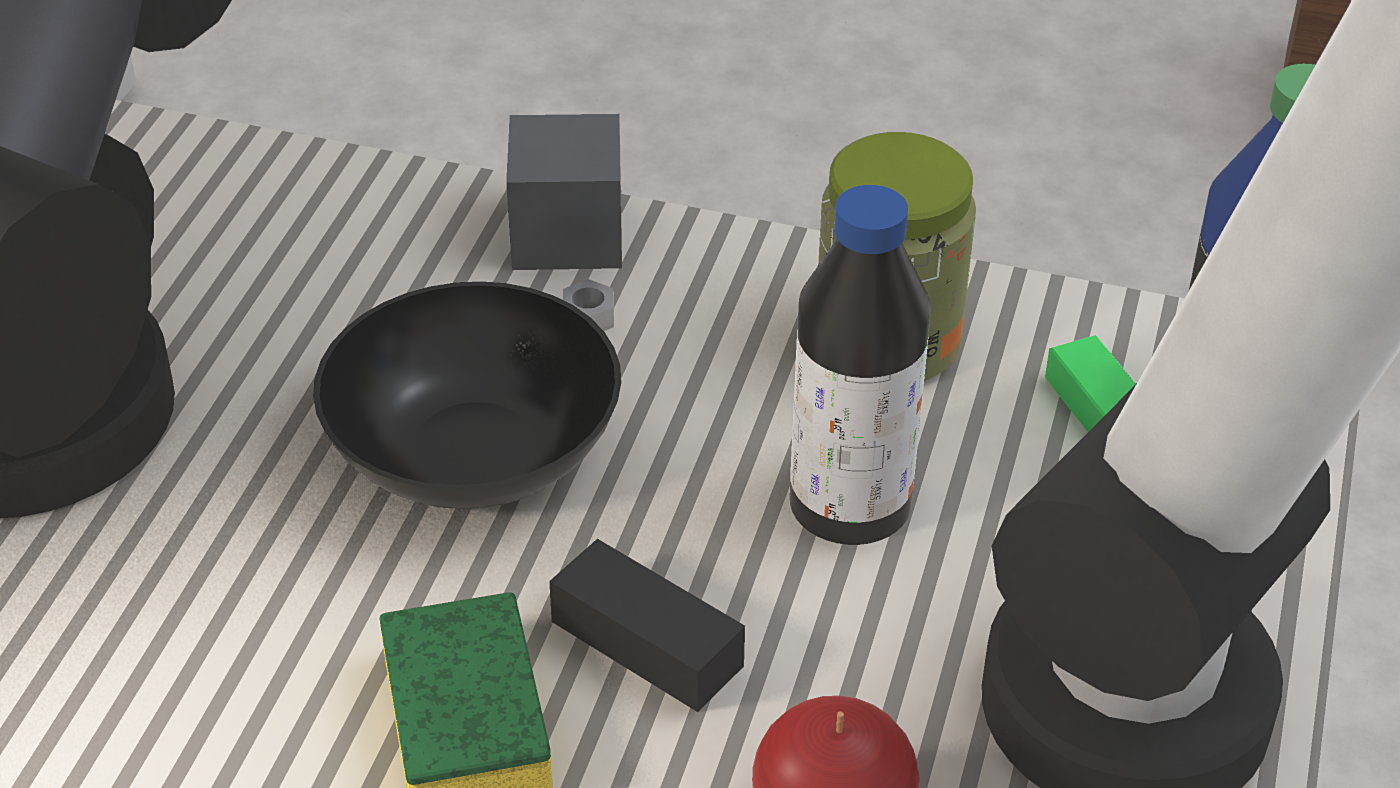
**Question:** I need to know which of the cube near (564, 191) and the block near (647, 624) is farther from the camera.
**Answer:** That would be the cube.

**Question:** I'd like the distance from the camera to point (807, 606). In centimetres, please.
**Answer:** That's 100.9 cm.

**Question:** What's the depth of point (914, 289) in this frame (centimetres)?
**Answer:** Estimated at 95.9 cm.

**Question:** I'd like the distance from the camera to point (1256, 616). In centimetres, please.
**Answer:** Roughly 100.7 cm.

